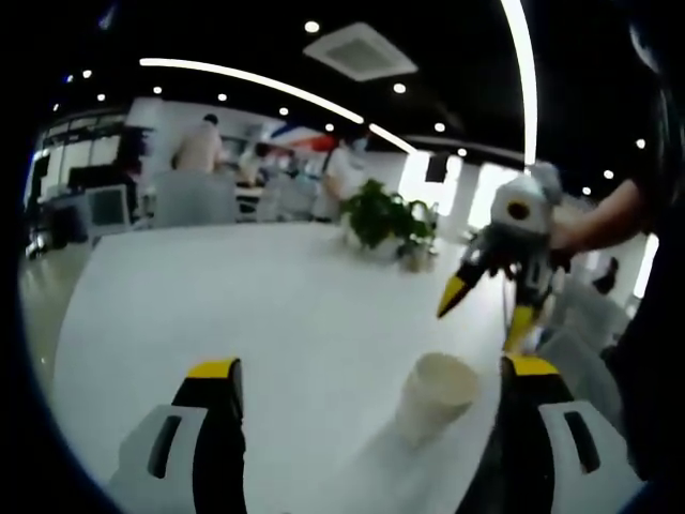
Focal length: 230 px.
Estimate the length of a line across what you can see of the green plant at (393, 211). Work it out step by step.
True size ≈ 32.5 cm
Endpoints: (349, 215), (429, 209)
Size in the image = √((429 − 349)² + (215 − 209)²) = 80 px
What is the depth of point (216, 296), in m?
0.41
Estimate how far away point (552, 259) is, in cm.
20.9
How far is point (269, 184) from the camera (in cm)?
217.2
